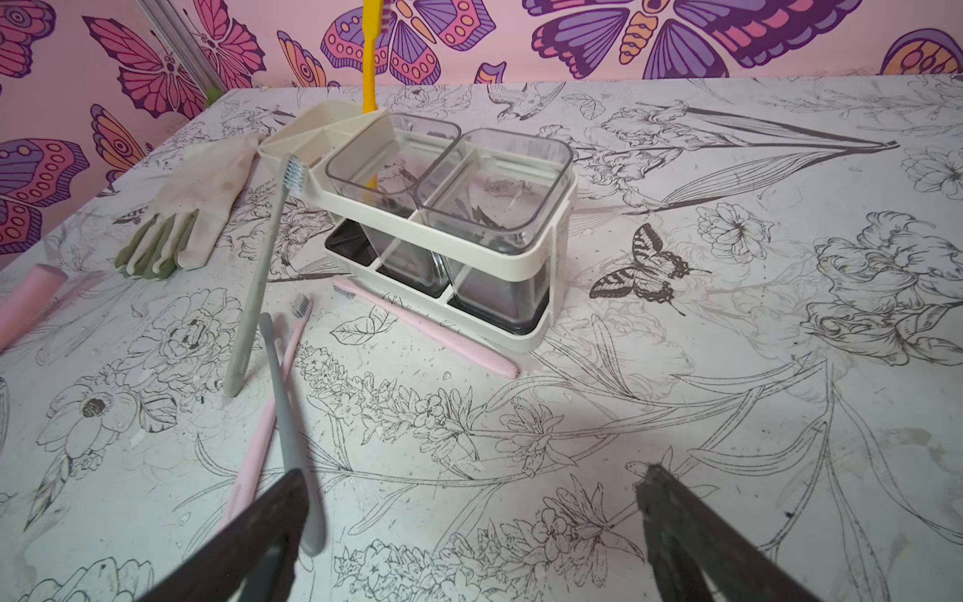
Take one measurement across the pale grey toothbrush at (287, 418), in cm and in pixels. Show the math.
Real size: about 19.6 cm
Edges: (265, 312), (317, 553)
Apparent size = sqrt((317 - 265)^2 + (553 - 312)^2) = 247 px
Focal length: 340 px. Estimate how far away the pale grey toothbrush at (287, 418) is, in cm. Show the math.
Distance from the camera = focal length * real size / apparent size = 340 * 19.6 / 247 = 27.0 cm
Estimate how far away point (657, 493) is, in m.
0.09
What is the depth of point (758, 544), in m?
0.17
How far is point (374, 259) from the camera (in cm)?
31.4
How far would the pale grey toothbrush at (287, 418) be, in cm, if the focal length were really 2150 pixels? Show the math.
Distance from the camera = focal length * real size / apparent size = 2150 * 19.6 / 247 = 170.6 cm
